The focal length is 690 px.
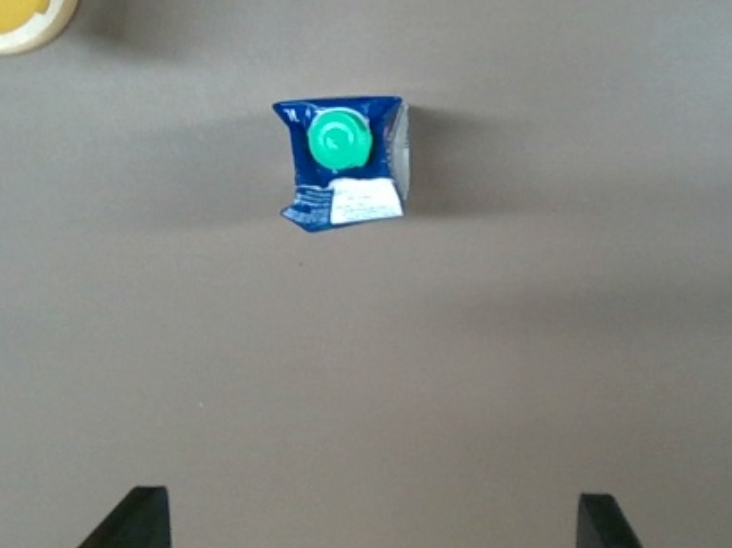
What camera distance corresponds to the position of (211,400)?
62.0cm

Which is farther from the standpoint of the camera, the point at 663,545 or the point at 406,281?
the point at 663,545

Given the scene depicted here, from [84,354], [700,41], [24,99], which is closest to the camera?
[700,41]

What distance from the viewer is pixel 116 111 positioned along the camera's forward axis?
1.875 ft

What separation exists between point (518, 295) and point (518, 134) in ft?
0.442

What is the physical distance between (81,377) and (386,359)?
0.877 ft

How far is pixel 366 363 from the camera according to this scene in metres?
0.604

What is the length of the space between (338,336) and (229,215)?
13.7cm

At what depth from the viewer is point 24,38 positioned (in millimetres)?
548

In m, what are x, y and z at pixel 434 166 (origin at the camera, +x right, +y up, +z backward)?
(0.057, 0.088, -0.564)

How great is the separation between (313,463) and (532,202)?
0.301m

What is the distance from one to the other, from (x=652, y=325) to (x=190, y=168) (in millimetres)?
412

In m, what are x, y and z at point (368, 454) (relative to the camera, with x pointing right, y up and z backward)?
(0.003, -0.161, -0.622)

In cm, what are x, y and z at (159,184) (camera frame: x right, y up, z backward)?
(-16.8, 7.3, -58.2)

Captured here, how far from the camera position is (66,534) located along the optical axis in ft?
2.153

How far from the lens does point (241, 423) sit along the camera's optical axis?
24.53 inches

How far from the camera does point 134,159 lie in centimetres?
57.9

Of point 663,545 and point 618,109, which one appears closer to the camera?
point 618,109

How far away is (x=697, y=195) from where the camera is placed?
55.5cm

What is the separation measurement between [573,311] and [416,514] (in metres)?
0.235

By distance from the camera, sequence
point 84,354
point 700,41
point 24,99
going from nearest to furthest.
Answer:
point 700,41, point 24,99, point 84,354

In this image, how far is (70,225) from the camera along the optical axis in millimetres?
594

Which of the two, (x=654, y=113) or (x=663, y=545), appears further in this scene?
(x=663, y=545)
